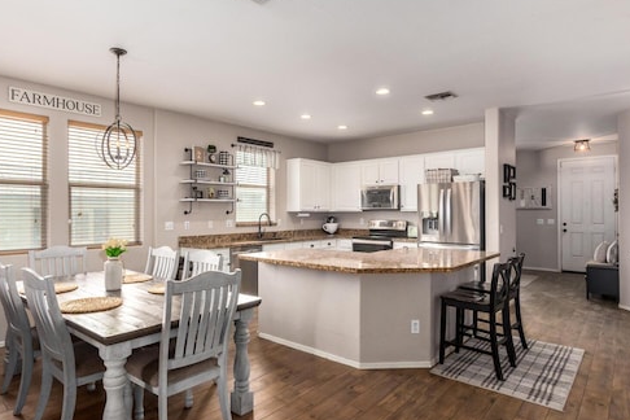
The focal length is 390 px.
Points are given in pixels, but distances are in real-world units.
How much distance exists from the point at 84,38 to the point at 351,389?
333 centimetres

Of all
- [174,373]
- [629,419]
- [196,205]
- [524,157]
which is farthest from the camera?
[524,157]

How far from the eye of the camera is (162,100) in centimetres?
461

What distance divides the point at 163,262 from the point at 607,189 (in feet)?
27.2

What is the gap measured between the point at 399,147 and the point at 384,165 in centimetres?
47

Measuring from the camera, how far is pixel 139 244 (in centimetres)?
479

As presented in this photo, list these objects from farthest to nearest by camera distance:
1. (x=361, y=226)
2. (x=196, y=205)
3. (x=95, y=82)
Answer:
(x=361, y=226) → (x=196, y=205) → (x=95, y=82)

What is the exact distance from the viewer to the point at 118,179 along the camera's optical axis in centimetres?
465

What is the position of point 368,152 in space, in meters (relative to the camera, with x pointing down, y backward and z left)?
(-1.07, -7.31, -0.98)

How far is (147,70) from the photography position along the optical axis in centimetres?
361

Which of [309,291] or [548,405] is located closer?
[548,405]

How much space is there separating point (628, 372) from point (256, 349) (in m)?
3.12

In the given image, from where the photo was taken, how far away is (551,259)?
8.60 metres

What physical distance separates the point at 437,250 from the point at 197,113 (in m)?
3.53

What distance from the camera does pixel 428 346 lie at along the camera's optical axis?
11.1ft

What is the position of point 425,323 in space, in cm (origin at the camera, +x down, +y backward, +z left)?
(95, -337, -92)

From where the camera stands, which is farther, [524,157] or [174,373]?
[524,157]

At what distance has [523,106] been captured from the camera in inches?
200

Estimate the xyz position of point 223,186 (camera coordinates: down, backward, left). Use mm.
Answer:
(-359, -5778, 1368)

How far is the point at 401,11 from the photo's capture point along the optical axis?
8.57 feet

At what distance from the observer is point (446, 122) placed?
5.99m

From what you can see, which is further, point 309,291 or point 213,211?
point 213,211

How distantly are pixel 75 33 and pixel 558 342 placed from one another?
5.10 m
